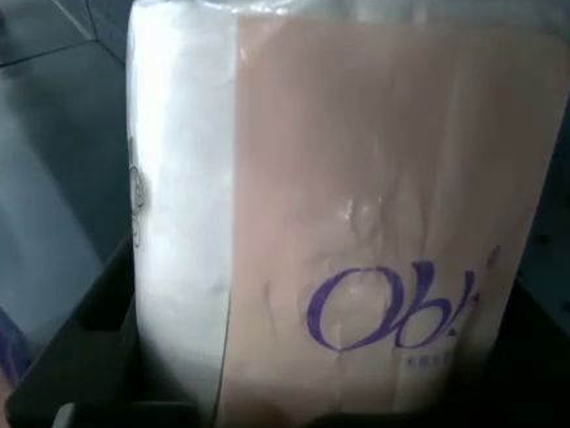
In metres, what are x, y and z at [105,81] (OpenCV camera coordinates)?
(-0.245, -0.181, 0.572)

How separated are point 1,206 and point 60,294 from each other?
0.138m

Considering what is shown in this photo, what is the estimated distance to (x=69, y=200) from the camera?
16.33 inches

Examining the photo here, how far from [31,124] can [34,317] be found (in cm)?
28.5

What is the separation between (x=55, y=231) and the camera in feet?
1.264

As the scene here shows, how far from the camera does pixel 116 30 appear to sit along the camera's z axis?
504 mm

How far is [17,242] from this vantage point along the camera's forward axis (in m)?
0.375

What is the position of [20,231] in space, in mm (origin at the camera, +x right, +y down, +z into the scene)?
(-246, 16, 384)

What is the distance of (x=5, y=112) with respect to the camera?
0.520 metres

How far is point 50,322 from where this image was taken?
0.321 m

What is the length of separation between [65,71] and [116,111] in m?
0.150

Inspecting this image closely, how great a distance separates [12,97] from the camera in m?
0.544

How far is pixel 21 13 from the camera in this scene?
733 millimetres

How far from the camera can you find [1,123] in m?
0.505

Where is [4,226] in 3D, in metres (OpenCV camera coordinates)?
(-0.265, 0.012, 0.388)
